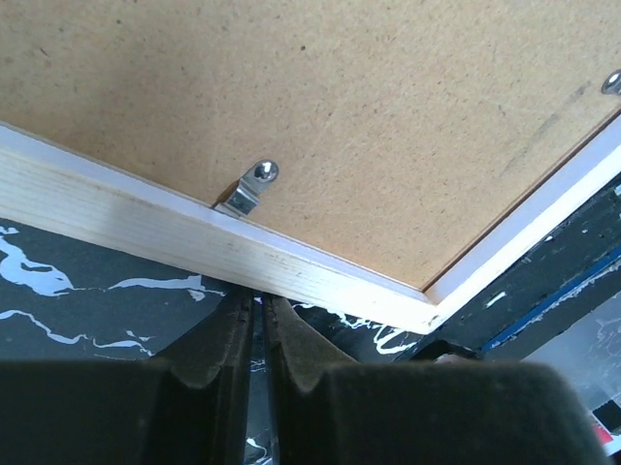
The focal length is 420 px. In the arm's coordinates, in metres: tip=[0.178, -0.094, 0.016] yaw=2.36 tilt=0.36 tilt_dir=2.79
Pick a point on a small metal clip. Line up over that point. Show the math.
Small metal clip: pixel (257, 178)
Where the gripper would land: (256, 285)
Error right in the image ≈ 0.000 m
Error up in the image ≈ 0.047 m
Image right, in the arm's axes = (cos(yaw), sin(yaw)) = (cos(2.36), sin(2.36)) = (-0.710, 0.704)
Image up, in the arm's axes = (-sin(yaw), cos(yaw)) = (-0.704, -0.710)
Move = error right × image right + error up × image up = 0.000 × (-0.710, 0.704) + 0.047 × (-0.704, -0.710) = (-0.033, -0.033) m
Target = tip + move = (0.178, -0.094) + (-0.033, -0.033) = (0.145, -0.127) m
Distance to move = √((-0.033)² + (-0.033)²) = 0.047 m
Lined up to begin with (within 0.02 m)? 0.047 ≥ 0.02, so no
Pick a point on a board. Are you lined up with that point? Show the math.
Board: pixel (417, 104)
Where the gripper would land: (256, 285)
Error right in the image ≈ 0.047 m
Error up in the image ≈ 0.062 m
Image right, in the arm's axes = (cos(yaw), sin(yaw)) = (cos(2.36), sin(2.36)) = (-0.710, 0.704)
Image up, in the arm's axes = (-sin(yaw), cos(yaw)) = (-0.704, -0.710)
Move = error right × image right + error up × image up = 0.047 × (-0.710, 0.704) + 0.062 × (-0.704, -0.710) = (-0.077, -0.011) m
Target = tip + move = (0.178, -0.094) + (-0.077, -0.011) = (0.101, -0.105) m
Distance to move = √((-0.077)² + (-0.011)²) = 0.078 m
Lined up (within 0.02 m)? 0.078 ≥ 0.02, so no
